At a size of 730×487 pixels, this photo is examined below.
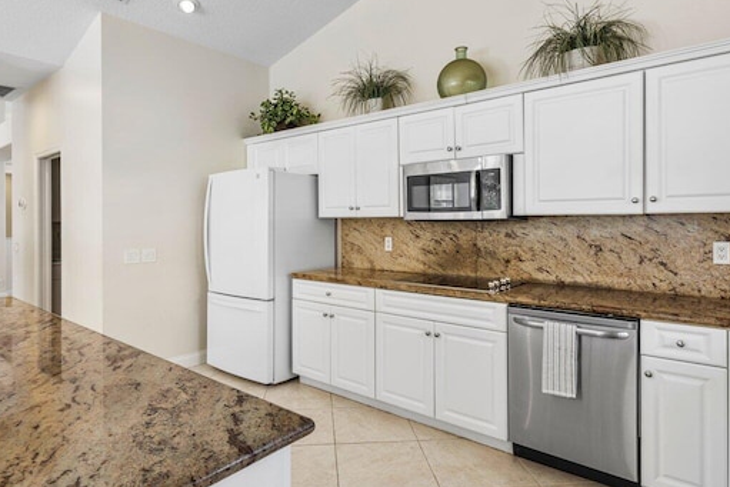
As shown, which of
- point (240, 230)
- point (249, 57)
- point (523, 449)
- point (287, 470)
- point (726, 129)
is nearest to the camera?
point (287, 470)

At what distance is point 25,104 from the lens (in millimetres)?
5093

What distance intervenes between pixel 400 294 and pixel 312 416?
1.05m

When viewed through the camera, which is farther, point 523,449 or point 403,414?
point 403,414

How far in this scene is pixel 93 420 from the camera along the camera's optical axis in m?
0.98

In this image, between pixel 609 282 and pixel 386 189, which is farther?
pixel 386 189

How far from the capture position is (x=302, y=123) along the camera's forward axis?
4.09 meters

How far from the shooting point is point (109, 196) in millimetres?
3527

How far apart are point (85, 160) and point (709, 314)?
170 inches

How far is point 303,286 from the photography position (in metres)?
3.57

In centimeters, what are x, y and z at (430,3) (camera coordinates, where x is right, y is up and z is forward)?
(50, 185, 352)

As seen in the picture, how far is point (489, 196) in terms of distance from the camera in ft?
9.30

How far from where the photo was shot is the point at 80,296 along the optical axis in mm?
3821

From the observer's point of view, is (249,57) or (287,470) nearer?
(287,470)

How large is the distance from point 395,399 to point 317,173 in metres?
1.88

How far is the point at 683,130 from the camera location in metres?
2.24

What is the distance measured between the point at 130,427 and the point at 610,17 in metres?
3.17

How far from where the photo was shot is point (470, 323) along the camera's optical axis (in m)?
2.66

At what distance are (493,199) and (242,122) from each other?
9.15 ft

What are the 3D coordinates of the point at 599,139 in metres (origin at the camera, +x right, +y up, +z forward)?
(1.23, 0.55, 2.45)

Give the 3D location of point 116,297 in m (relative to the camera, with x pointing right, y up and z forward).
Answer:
(-1.98, -0.43, 3.57)

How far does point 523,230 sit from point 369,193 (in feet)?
3.70

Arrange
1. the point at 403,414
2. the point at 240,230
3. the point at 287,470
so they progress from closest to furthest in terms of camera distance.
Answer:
the point at 287,470 → the point at 403,414 → the point at 240,230
